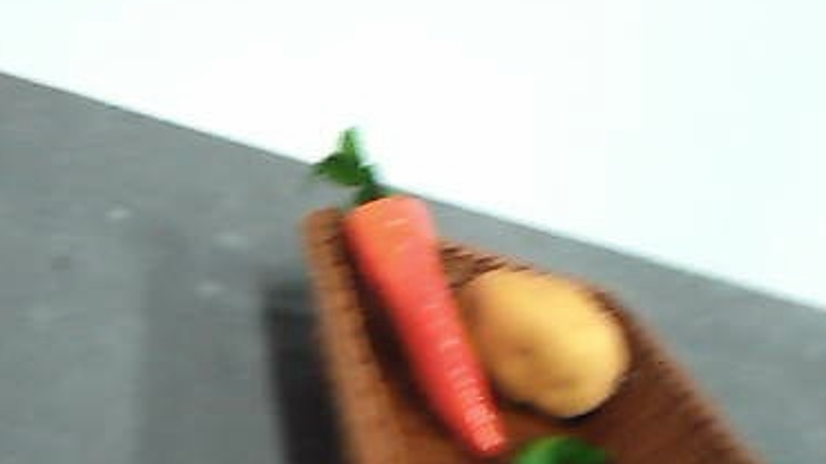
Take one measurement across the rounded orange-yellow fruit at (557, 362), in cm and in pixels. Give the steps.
Physical size ≈ 7.5 cm
Opposite edges: (527, 271), (575, 415)
Apparent size = √((575 − 527)² + (415 − 271)²) = 152 px
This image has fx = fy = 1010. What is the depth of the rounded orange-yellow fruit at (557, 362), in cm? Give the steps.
Depth = focal length × physical size ÷ apparent size = 1010 × 7.5 ÷ 152 = 49.8 cm
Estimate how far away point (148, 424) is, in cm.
40.2
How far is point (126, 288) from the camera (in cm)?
49.3
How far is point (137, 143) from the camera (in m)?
0.68
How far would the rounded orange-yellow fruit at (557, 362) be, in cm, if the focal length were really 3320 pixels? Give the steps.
Depth = focal length × physical size ÷ apparent size = 3320 × 7.5 ÷ 152 = 163.8 cm
